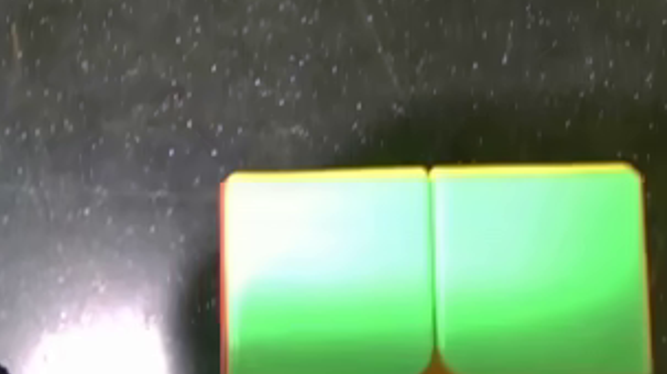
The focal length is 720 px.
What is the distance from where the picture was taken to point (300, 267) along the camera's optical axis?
83 millimetres

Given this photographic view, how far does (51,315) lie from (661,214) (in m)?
0.116

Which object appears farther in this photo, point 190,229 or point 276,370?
point 190,229

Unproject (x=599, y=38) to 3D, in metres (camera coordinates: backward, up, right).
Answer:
(-0.133, 0.028, 0.050)

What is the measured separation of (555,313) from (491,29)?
0.070 metres

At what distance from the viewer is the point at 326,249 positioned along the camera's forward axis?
3.27 inches

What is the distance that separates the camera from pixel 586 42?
0.134 metres

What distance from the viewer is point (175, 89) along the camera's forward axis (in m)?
0.140

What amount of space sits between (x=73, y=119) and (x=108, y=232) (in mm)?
23

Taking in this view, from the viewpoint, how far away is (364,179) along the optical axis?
0.083 meters

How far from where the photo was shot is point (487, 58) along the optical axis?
0.443ft

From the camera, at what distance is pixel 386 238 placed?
82mm

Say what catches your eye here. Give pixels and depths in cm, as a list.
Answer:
- colour cube (432, 355): 8.2 cm

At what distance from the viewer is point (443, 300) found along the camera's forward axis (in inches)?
3.22

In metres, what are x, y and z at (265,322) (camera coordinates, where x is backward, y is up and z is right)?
(-0.084, -0.015, -0.008)

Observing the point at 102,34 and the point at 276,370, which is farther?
the point at 102,34
